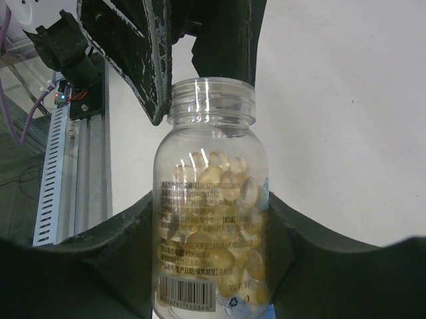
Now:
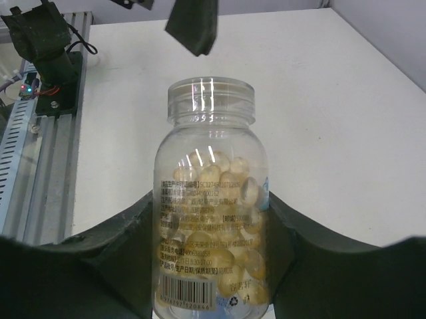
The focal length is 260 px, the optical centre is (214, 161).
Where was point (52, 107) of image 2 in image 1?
[83, 110]
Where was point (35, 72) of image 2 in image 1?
[65, 79]
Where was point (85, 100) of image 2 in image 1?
[111, 98]
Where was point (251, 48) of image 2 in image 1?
[270, 14]
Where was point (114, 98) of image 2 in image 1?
hidden
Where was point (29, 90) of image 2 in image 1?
[63, 97]
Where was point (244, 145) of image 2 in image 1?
moved
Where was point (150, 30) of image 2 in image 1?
hidden
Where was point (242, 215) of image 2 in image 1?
moved
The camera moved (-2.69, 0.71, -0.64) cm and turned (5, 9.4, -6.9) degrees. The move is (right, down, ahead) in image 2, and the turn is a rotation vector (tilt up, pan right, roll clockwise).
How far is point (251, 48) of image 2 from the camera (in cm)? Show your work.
Match in image 1: (270, 14)
Lens distortion: small
Without the rotation = (270, 14) rotated by (-5, -9.4, 6.9) degrees = (240, 51)
Parallax in x = 240 - 251 = -11 px
Pixels from centre = 240 - 214 = 26 px
Depth = (focal length * move right - pixels from centre * move ahead) / parallax = (260 * (-2.69) - 26 * (-0.64)) / (-11) = (-699.4 - (-16.64)) / (-11) = -682.76 / (-11) = 62.1 cm
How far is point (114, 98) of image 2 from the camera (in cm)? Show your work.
Match in image 1: hidden, so can't triangulate
Depth by eye ≈ 50.0 cm
